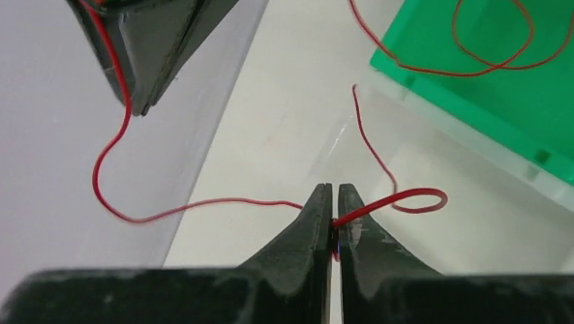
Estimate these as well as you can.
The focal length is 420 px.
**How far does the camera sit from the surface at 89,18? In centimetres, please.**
14.7 cm

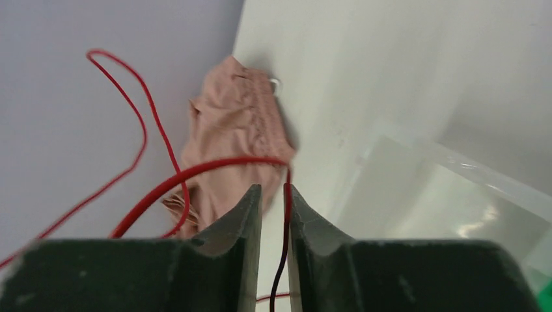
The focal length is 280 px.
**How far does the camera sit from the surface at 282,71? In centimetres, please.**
42.3 cm

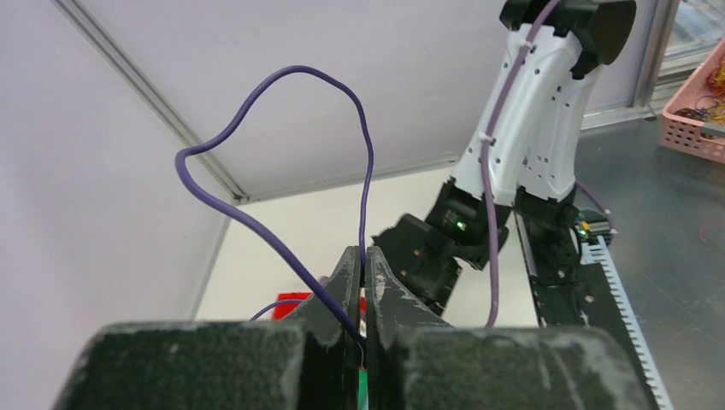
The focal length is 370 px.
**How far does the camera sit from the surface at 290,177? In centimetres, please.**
103.1 cm

